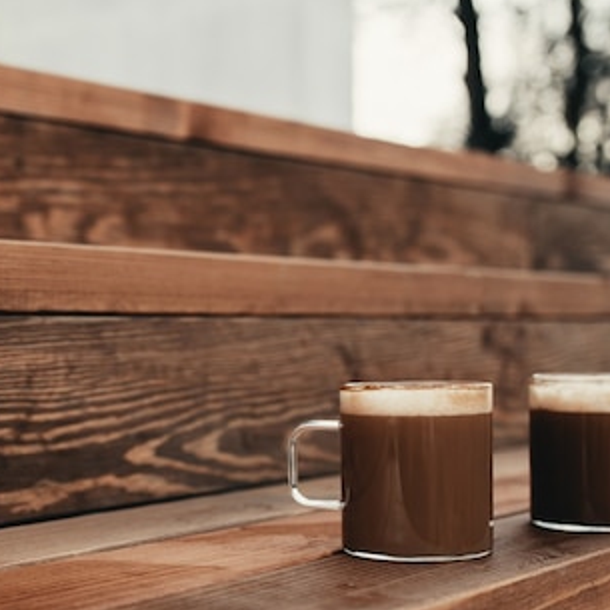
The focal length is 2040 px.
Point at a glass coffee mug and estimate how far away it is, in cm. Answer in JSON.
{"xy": [411, 471], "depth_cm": 100.7}
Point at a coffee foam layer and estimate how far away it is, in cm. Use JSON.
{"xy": [417, 399], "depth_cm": 101.0}
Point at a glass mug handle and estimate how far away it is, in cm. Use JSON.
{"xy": [295, 463], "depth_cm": 108.4}
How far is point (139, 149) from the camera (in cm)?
137.1
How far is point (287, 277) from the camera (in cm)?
136.8
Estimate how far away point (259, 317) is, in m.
1.360
